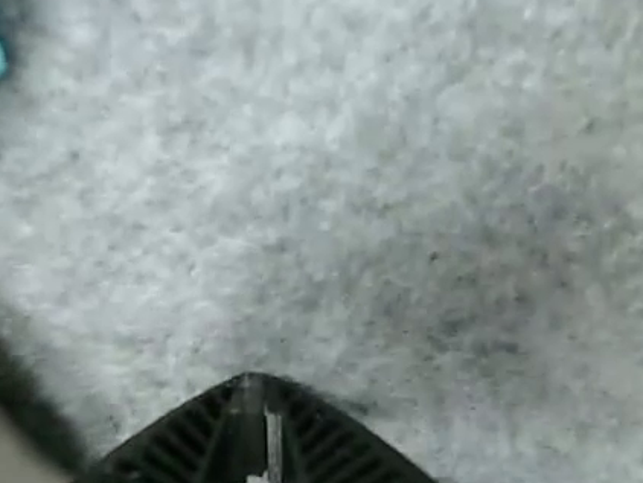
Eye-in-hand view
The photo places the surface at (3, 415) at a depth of 10.7 centimetres.
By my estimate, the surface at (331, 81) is 9.3 centimetres from the camera.
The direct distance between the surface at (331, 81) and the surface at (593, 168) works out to 3.9 centimetres.
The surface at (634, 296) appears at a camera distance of 10.9 centimetres.
